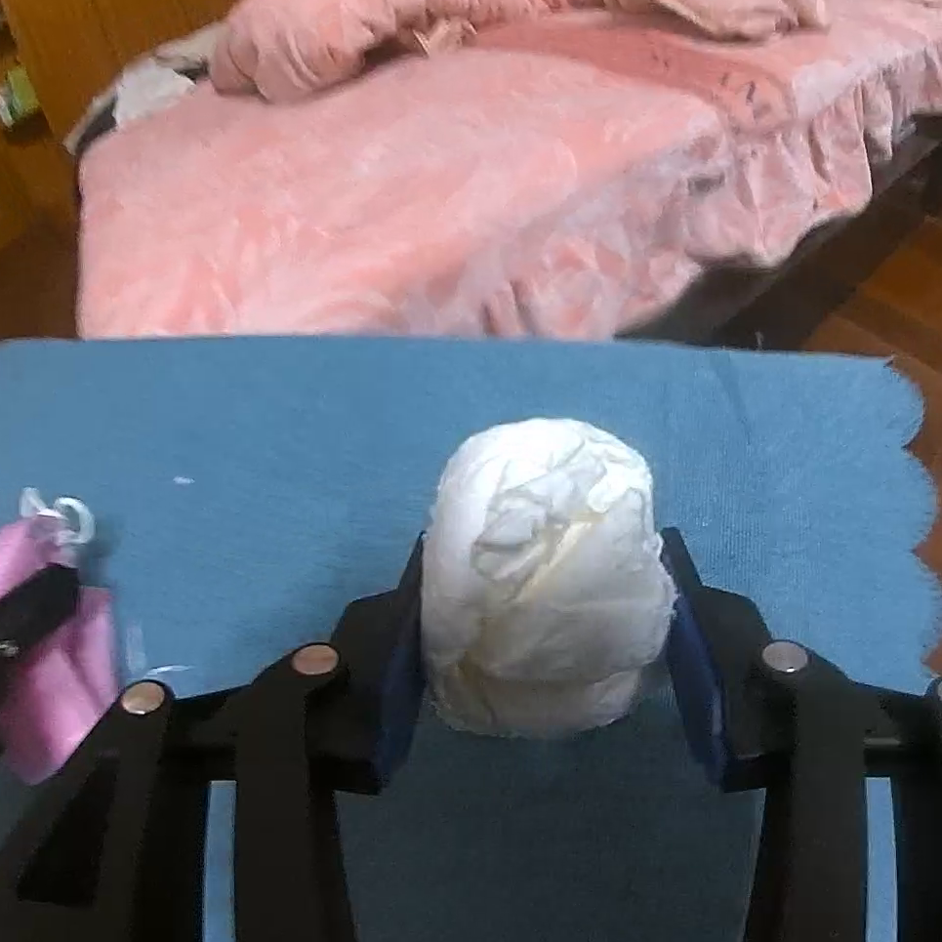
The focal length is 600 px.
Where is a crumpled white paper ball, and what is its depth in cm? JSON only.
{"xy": [549, 586], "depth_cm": 8.6}
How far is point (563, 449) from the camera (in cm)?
9.9
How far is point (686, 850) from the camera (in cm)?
10.2
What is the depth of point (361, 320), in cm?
37.8
